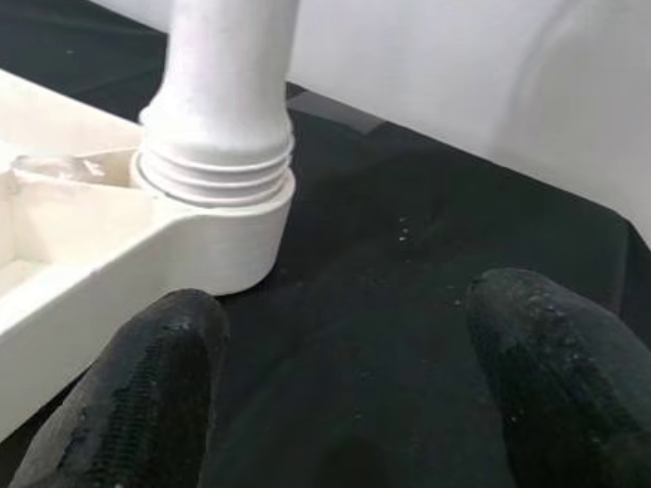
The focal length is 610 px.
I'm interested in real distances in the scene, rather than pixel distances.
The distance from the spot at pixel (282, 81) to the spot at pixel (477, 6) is 225 mm.
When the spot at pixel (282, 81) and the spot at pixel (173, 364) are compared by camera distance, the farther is the spot at pixel (282, 81).
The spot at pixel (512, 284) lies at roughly 91 mm from the camera.
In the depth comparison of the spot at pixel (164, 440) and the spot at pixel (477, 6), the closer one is the spot at pixel (164, 440).
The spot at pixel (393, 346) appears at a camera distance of 246 mm.
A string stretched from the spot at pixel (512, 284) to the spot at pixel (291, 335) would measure 158 mm.
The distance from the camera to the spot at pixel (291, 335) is 240 mm.
